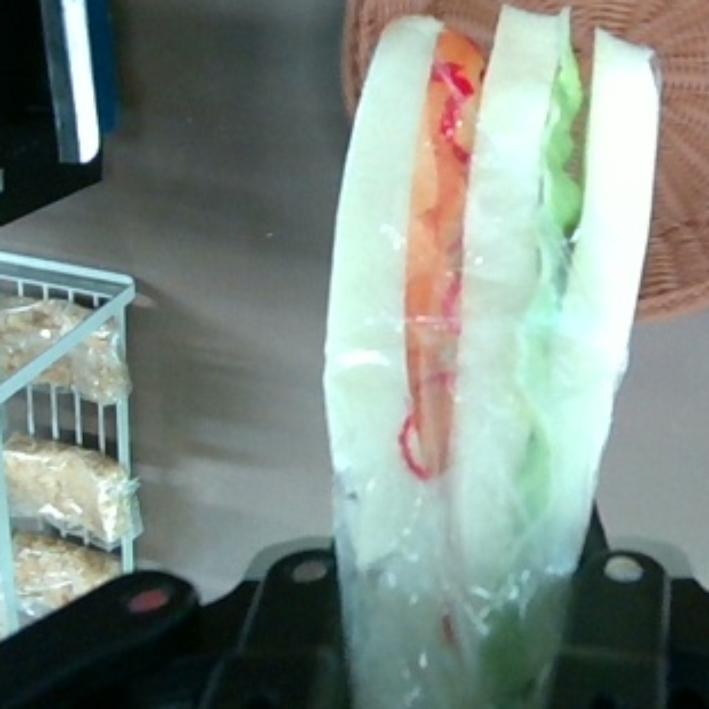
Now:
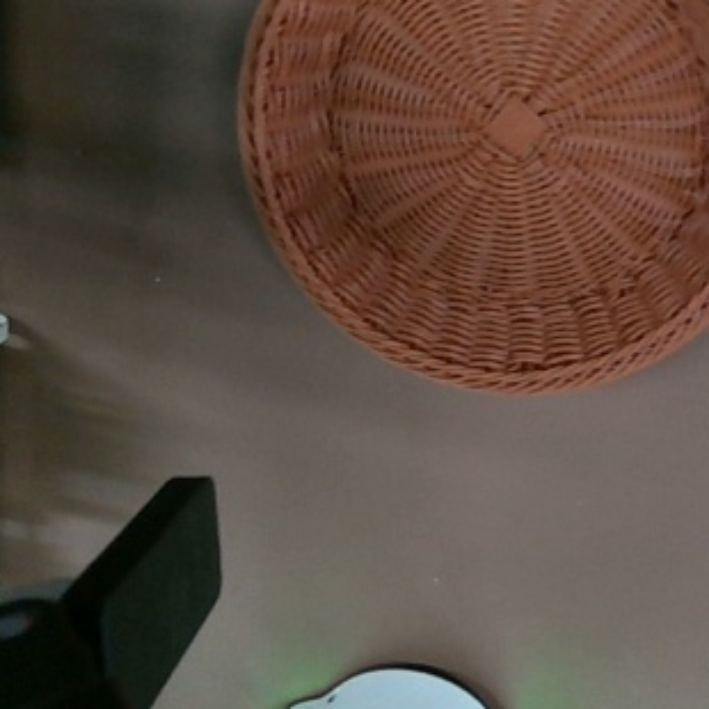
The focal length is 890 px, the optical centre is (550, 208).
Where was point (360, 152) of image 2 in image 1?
hidden
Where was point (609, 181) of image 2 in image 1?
[695, 116]
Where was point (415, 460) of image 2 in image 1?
hidden
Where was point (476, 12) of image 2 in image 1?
out of view
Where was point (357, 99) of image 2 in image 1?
hidden
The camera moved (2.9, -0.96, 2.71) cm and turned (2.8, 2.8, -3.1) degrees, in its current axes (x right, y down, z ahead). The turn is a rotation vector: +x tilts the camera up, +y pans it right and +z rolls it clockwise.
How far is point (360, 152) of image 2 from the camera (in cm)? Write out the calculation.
Match in image 1: hidden, so can't triangulate
Depth: about 52.3 cm
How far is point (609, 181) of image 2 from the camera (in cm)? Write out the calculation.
Match in image 1: (695, 116)
Lens distortion: small
Without the rotation = (695, 116) rotated by (-2.8, -2.8, 3.1) degrees = (654, 167)
Shift in x = 654 - 609 = 45 px
Pixels from centre = 654 - 550 = 104 px
Depth = (focal length * move right - pixels from centre * move ahead) / shift = (890 * 2.9 - 104 * 2.71) / 45 = (2581 - 281.84) / 45 = 2299.16 / 45 = 51.1 cm
